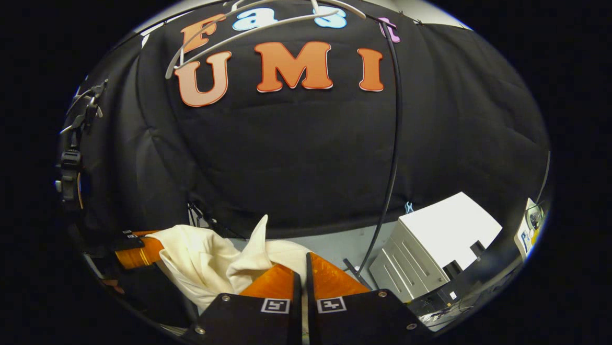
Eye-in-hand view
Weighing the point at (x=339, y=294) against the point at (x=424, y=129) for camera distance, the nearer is the point at (x=339, y=294).
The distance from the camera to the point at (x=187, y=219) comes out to 84.6 cm.
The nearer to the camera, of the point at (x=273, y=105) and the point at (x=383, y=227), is the point at (x=273, y=105).
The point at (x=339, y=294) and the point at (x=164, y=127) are 105.4 cm apart.
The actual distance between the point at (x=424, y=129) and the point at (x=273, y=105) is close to 99.2 cm.
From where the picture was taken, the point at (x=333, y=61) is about 67.3 cm away.
